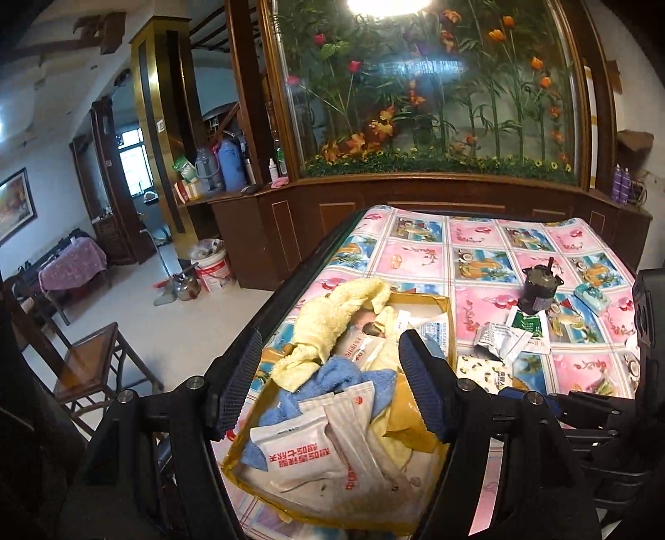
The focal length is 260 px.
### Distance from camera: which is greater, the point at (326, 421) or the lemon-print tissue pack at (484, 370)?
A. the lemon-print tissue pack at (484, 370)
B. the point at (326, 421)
A. the lemon-print tissue pack at (484, 370)

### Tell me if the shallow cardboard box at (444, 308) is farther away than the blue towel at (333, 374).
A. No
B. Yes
B. Yes

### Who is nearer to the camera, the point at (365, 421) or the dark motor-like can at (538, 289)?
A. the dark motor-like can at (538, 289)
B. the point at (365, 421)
B. the point at (365, 421)

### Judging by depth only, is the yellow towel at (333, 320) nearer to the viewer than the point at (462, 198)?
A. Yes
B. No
A. Yes

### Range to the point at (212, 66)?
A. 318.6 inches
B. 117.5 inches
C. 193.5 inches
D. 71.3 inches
B. 117.5 inches

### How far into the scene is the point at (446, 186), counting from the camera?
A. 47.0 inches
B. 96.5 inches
A. 47.0 inches

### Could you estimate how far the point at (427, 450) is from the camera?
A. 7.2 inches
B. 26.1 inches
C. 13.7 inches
A. 7.2 inches

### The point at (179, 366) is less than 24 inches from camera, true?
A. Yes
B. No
B. No

